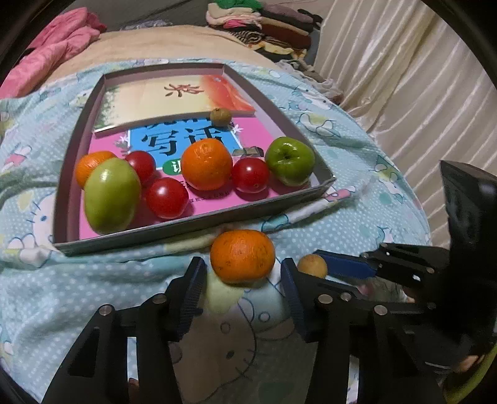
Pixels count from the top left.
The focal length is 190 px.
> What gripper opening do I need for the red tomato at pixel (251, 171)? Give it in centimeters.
2.9 cm or so.
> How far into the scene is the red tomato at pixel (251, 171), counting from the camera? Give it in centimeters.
I'd estimate 14.2 cm.
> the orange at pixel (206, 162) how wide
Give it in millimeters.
About 38 mm across.
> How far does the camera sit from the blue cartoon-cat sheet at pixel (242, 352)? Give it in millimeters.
That's 106 mm.
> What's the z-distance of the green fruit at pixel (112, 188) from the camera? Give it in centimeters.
Around 8.8 cm.
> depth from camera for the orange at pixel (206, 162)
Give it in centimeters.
Estimated at 12.7 cm.
